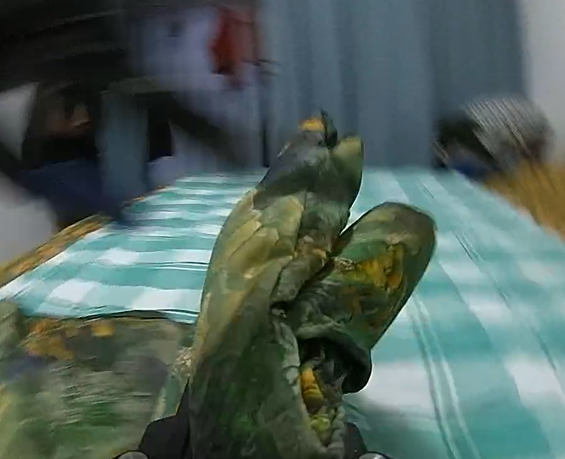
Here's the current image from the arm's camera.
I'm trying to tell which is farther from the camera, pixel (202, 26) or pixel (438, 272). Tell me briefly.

In this photo, of pixel (202, 26) and pixel (438, 272), the more distant one is pixel (202, 26).

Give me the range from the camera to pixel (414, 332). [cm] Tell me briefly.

The range from the camera to pixel (414, 332) is 44 centimetres.

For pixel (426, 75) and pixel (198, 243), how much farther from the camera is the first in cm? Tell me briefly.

With pixel (198, 243) set to zero depth, pixel (426, 75) sits at 134 centimetres.

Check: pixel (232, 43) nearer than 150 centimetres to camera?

No.

